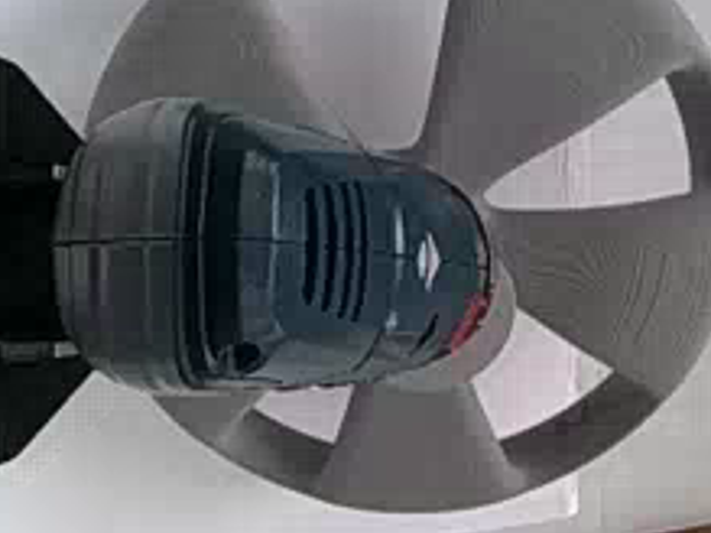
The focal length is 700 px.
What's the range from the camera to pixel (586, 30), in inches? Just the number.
10.0
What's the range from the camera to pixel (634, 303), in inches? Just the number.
11.8
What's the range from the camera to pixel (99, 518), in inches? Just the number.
17.6
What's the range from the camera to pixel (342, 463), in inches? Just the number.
13.8
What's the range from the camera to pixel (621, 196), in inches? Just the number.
39.0
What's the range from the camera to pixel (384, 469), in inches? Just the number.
13.7
